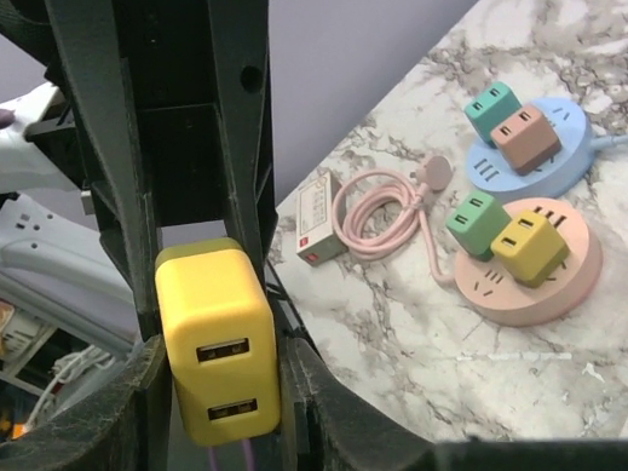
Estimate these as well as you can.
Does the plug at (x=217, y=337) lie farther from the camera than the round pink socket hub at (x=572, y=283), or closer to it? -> Closer
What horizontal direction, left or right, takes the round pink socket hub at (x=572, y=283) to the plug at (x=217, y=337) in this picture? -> Left
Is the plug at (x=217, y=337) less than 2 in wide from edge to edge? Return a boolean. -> True
